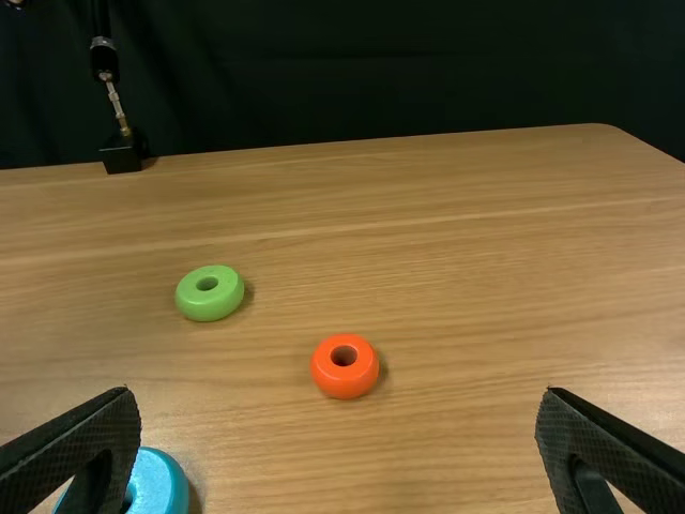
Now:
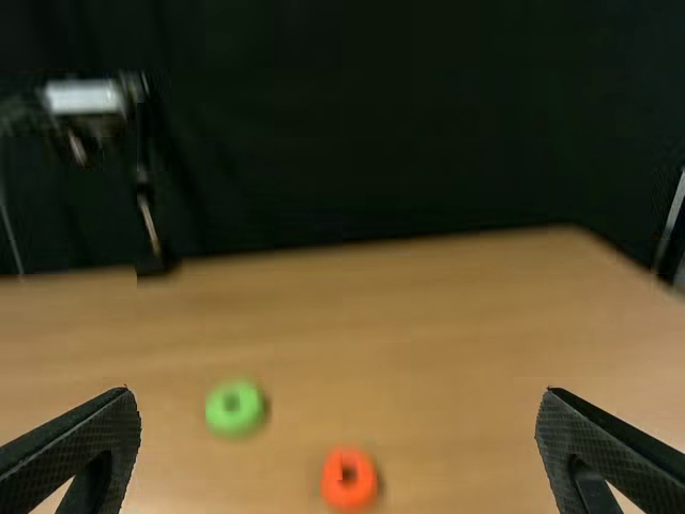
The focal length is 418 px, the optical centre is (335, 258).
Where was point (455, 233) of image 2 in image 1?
[465, 130]
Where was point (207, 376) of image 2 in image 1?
[180, 262]
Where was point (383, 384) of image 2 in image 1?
[385, 269]
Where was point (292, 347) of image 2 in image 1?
[280, 233]
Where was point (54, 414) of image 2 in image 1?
[1, 301]
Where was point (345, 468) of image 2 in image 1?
[341, 353]
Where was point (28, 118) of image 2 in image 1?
out of view
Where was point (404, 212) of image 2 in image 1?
[408, 103]
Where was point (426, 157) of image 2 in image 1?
[437, 34]
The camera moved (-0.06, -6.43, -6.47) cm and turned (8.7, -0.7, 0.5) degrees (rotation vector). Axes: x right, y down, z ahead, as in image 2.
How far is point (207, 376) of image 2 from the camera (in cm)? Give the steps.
Match in image 1: (180, 262)
Lens distortion: small
With the camera's turn undone = (180, 262) rotated by (-8.7, 0.7, -0.5) degrees = (184, 327)
Disparity in y = 327 - 376 = -49 px
Pixels from centre = 327 - 258 = 69 px
Depth = (focal length · move down - pixels from centre · move ahead) / disparity = (418 · (-6.43) - 69 · (-6.47)) / (-49) = (-2687.74 - (-446.43)) / (-49) = -2241.31 / (-49) = 45.7 cm
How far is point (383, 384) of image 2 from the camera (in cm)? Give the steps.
Match in image 1: (385, 269)
Lens distortion: small
With the camera's turn undone = (385, 269) rotated by (-8.7, 0.7, -0.5) degrees = (391, 333)
Disparity in y = 333 - 384 = -51 px
Pixels from centre = 333 - 258 = 75 px
Depth = (focal length · move down - pixels from centre · move ahead) / disparity = (418 · (-6.43) - 75 · (-6.47)) / (-51) = (-2687.74 - (-485.25)) / (-51) = -2202.49 / (-51) = 43.2 cm
